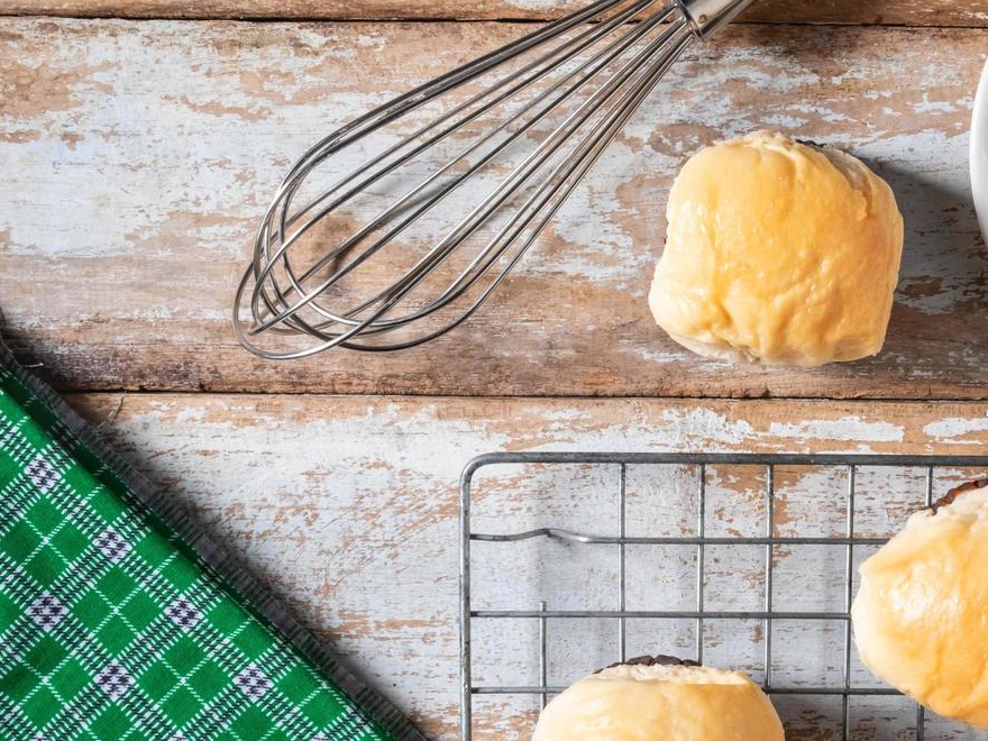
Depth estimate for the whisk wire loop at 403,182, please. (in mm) 512
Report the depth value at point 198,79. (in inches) 20.0
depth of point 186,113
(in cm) 50.9
